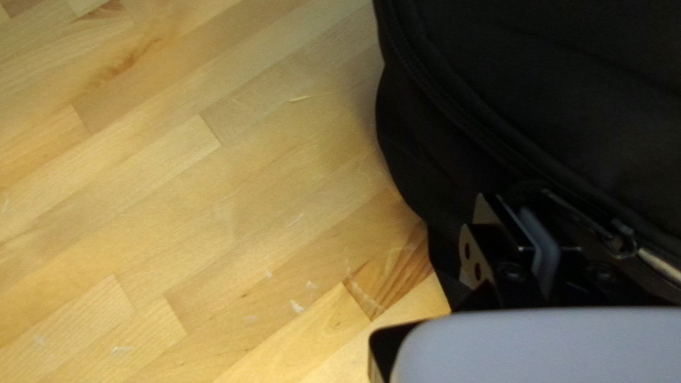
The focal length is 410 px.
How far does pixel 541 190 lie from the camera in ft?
0.459

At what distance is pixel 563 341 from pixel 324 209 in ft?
0.596

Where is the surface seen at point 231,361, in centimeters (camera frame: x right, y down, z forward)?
(-6.0, 9.4, 22.4)

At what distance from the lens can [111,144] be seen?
0.854 feet

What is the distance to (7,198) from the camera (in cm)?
25.0

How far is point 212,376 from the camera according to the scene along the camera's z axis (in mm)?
222

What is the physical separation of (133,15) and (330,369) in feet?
0.882

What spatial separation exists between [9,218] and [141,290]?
0.312 feet

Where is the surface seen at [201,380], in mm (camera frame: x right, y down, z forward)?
(-76, 103, 221)

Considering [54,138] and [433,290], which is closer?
[433,290]

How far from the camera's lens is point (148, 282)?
0.236 meters

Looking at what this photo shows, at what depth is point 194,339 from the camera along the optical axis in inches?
8.95

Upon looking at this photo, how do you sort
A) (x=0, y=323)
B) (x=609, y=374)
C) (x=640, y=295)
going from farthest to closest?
1. (x=0, y=323)
2. (x=640, y=295)
3. (x=609, y=374)

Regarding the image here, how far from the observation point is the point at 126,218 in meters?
0.247

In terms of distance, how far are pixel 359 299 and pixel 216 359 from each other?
0.085 metres

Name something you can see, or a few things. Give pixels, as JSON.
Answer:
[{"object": "dark zipper slider", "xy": [623, 241]}]

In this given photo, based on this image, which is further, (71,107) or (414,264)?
(71,107)

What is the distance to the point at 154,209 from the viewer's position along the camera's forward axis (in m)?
0.248
